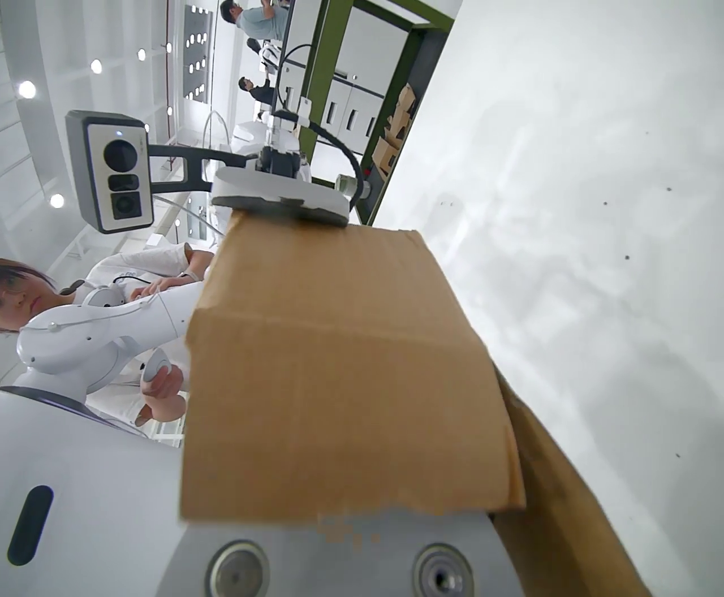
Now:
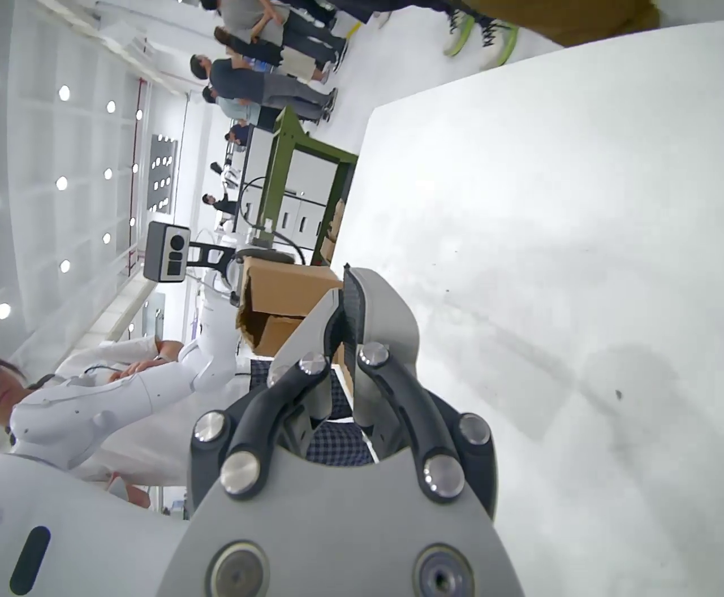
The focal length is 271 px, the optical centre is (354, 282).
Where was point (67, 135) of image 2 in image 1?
[96, 9]
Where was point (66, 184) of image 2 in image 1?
[100, 67]
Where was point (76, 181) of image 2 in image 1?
[111, 63]
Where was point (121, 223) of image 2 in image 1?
[159, 112]
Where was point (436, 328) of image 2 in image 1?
[574, 314]
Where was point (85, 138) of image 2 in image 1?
[115, 12]
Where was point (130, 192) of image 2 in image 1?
[166, 76]
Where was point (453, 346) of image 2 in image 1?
[606, 354]
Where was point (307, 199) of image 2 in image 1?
[360, 86]
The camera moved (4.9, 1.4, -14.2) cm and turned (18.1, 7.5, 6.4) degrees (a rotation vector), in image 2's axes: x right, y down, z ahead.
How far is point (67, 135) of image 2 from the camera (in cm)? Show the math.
Same point in image 1: (96, 9)
Lens distortion: too large to triangulate
Depth ≈ 372.5 cm
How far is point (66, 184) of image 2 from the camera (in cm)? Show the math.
Same point in image 1: (100, 67)
Lens distortion: too large to triangulate
Depth ≈ 388.2 cm
